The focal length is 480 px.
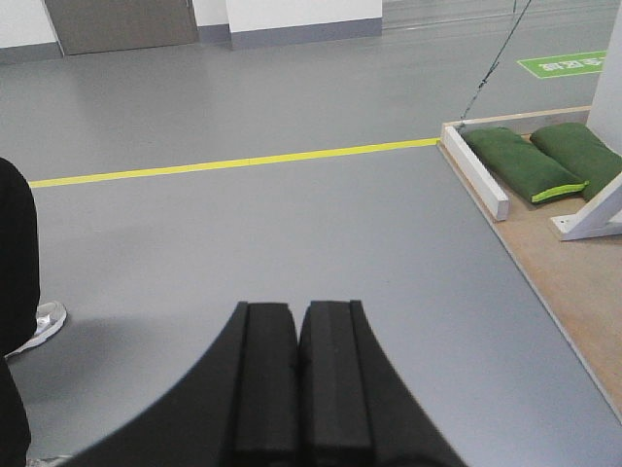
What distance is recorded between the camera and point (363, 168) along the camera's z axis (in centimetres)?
181.7

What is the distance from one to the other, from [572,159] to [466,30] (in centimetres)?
170.2

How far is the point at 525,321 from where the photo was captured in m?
1.186

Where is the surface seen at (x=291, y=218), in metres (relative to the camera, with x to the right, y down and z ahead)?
(-0.026, 0.023, 1.610)

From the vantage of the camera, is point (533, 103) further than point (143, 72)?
No

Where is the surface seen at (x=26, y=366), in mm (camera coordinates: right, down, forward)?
(-681, 388, 1214)

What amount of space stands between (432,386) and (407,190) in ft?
2.527

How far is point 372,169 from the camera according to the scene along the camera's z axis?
180.5 centimetres

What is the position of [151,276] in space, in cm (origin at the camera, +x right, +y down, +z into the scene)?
(-44.1, 19.4, 143.9)

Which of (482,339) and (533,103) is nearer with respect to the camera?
(482,339)

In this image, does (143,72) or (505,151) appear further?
(143,72)

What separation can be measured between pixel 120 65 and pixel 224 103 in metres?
1.023

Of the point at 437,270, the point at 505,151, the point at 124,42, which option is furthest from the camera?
the point at 124,42

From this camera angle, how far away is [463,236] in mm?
1454

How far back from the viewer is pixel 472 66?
253.1 centimetres

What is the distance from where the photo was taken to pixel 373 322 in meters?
1.201

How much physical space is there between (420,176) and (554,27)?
184.9 cm

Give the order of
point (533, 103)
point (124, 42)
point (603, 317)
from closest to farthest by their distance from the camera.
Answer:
point (603, 317) → point (533, 103) → point (124, 42)

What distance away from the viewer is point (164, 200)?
1763 millimetres

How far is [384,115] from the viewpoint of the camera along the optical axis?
7.116 ft

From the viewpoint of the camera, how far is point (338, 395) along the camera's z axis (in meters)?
0.098

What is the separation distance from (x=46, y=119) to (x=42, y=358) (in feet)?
5.342

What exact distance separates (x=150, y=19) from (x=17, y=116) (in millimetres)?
1114
